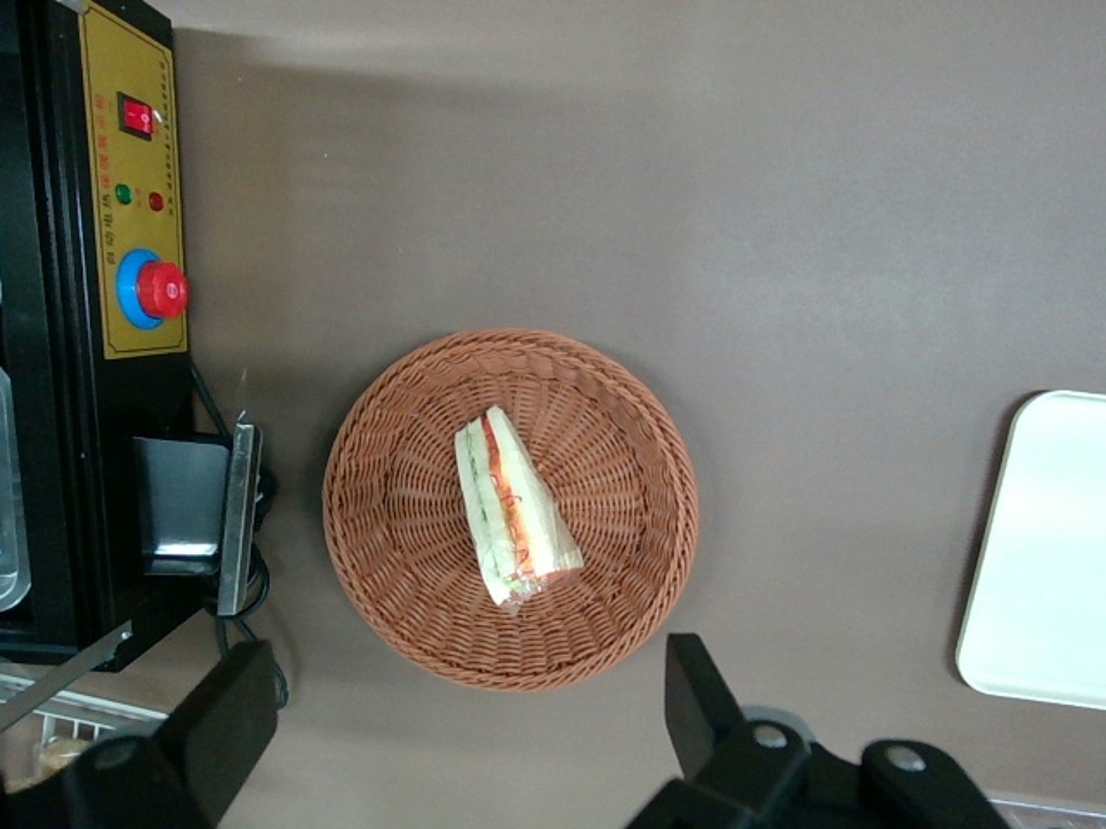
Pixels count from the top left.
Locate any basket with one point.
(398,588)
